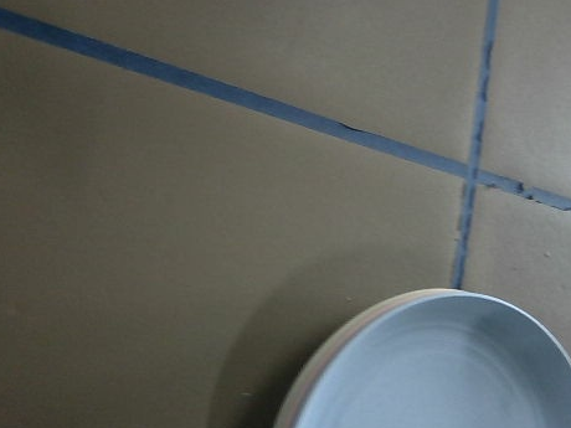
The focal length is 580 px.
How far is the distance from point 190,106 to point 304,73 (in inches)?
2.74

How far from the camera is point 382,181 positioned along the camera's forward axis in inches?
13.50

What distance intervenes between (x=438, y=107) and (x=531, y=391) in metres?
0.19

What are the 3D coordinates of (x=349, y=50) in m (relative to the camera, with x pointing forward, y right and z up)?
(0.340, 0.038, 0.097)

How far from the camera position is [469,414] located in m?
0.34

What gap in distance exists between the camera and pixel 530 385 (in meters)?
0.35

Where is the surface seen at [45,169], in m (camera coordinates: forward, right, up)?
(0.279, -0.114, 0.021)

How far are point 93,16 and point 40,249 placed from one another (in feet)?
0.39

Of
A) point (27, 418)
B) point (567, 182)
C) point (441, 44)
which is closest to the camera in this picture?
point (27, 418)

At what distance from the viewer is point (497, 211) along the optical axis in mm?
370

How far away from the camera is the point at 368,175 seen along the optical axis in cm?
34.0

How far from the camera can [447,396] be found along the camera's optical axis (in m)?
0.34

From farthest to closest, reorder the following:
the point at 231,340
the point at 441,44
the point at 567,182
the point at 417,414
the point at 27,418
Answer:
the point at 567,182, the point at 441,44, the point at 417,414, the point at 231,340, the point at 27,418

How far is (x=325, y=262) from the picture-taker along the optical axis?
32.7cm

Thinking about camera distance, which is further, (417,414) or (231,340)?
(417,414)

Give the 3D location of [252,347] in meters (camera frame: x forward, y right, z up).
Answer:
(0.310, -0.017, -0.072)

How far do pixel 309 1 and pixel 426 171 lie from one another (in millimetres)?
123

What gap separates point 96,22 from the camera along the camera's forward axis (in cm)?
29.2

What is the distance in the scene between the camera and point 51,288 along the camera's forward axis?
0.28 metres

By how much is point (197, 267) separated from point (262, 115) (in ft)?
0.29

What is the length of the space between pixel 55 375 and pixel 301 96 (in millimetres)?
192

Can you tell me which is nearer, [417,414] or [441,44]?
[417,414]

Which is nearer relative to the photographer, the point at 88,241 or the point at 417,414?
the point at 88,241
